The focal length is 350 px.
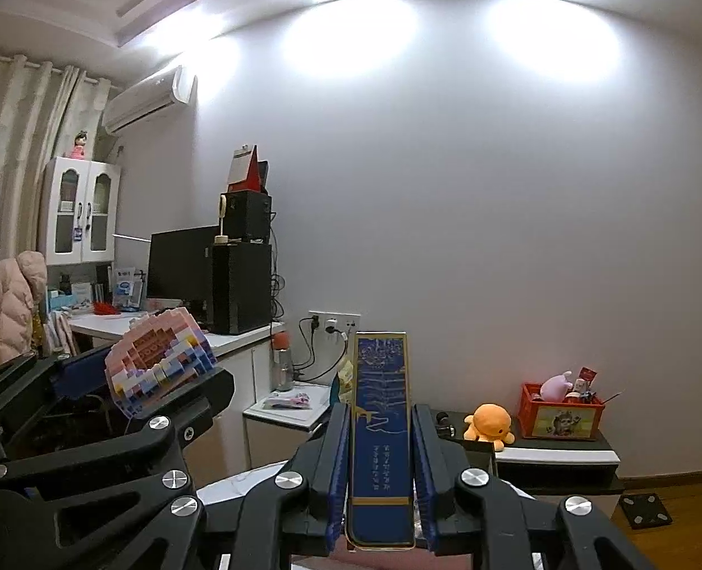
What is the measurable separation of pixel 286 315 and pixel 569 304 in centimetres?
126.5

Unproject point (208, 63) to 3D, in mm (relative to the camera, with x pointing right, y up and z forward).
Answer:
(-934, 1453, 1765)

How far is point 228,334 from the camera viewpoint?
1.318 m

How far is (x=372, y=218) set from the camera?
1.467 metres

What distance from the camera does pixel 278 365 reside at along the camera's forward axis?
148.1cm

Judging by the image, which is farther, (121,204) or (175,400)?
(121,204)

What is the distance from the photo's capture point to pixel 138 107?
177.8 cm

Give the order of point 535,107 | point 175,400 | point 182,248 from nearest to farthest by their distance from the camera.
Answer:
point 175,400 → point 535,107 → point 182,248

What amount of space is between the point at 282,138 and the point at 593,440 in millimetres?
1929

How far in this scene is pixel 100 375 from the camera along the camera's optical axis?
131mm

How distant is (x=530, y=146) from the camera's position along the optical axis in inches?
49.05

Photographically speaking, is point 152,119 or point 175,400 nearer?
point 175,400

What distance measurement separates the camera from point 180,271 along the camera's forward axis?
1.599 m

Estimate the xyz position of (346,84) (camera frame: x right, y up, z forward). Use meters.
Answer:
(-0.039, 0.976, 1.482)

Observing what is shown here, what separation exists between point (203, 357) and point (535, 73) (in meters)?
1.729

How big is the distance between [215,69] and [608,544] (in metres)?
2.395

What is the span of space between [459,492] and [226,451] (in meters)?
1.330

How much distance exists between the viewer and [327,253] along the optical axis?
1536mm

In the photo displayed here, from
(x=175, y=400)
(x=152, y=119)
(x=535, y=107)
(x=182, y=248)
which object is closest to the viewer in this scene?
(x=175, y=400)

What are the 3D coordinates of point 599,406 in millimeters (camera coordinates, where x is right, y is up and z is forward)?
(934, -432, 996)

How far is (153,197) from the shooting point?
6.261 ft

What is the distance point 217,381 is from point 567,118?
64.90 inches

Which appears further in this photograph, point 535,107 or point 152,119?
point 152,119
